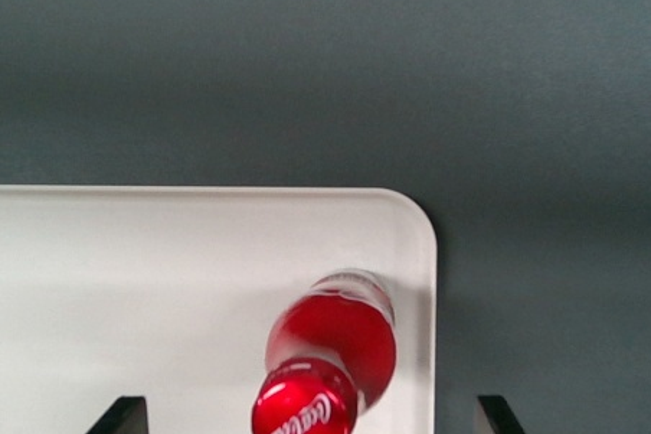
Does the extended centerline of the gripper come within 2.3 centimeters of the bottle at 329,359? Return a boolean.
True

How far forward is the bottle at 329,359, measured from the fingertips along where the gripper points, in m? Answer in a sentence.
For the fingertips to be even with the bottle at 329,359, the arm must advance 0.01 meters.

